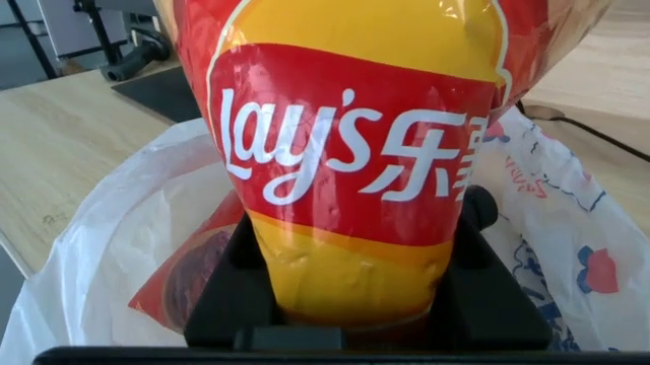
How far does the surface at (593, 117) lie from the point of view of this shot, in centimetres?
39.4 centimetres.
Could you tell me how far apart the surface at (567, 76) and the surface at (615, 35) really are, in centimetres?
5.6 centimetres.
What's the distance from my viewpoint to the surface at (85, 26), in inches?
34.7 inches.
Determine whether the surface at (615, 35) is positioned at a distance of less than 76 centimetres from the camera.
Yes.
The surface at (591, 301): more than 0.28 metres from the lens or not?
No.
